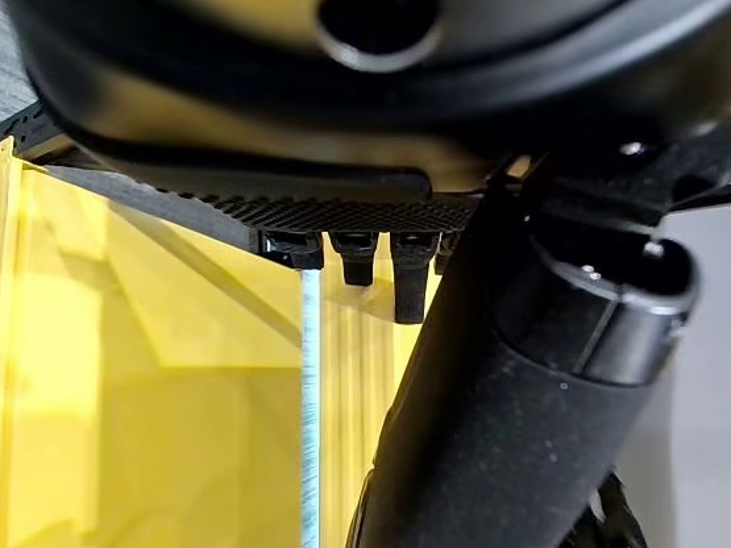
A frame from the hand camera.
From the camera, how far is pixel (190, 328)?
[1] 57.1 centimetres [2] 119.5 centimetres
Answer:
1
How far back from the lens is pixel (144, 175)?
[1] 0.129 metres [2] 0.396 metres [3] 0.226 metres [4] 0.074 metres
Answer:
4
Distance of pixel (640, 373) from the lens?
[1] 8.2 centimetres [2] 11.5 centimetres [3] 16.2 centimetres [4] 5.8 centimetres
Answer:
4
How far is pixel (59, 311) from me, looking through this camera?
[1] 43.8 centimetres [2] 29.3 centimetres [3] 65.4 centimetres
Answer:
1
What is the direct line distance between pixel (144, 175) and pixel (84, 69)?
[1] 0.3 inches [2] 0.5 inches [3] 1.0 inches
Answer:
3
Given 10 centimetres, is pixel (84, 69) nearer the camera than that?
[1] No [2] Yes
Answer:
2
